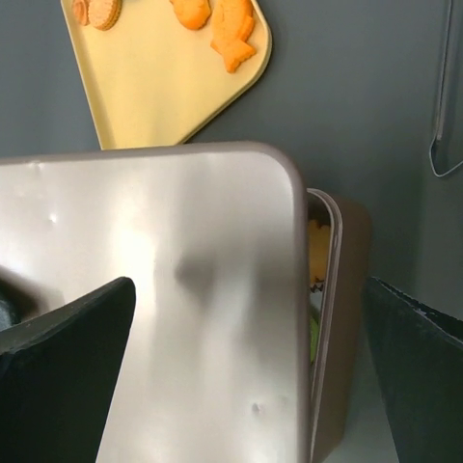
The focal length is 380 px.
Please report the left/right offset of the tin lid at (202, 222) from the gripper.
Left by 1.9 centimeters
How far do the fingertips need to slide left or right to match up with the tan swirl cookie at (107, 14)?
Left by 15.9 centimeters
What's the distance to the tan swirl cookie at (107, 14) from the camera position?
41.2 centimeters
